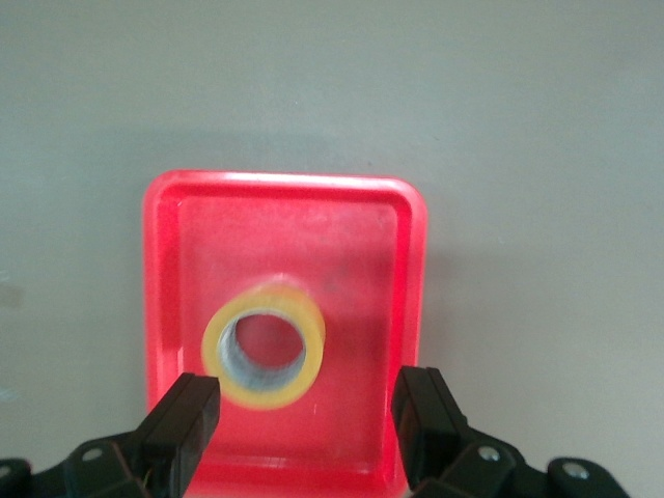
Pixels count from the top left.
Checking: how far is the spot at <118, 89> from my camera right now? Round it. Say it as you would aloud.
Thirty-nine centimetres.

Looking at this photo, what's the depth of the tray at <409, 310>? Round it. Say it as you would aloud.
Thirty-eight centimetres.

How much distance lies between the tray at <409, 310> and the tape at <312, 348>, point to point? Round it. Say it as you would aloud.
Ten centimetres.

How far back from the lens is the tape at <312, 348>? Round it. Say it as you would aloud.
Thirty-eight centimetres.

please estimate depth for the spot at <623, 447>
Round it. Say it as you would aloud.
Forty-two centimetres.

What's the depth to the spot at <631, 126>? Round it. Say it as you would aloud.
Thirty-eight centimetres.

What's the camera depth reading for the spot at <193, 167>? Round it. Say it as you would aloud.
Forty centimetres.

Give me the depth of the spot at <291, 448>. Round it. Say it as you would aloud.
Forty-three centimetres.

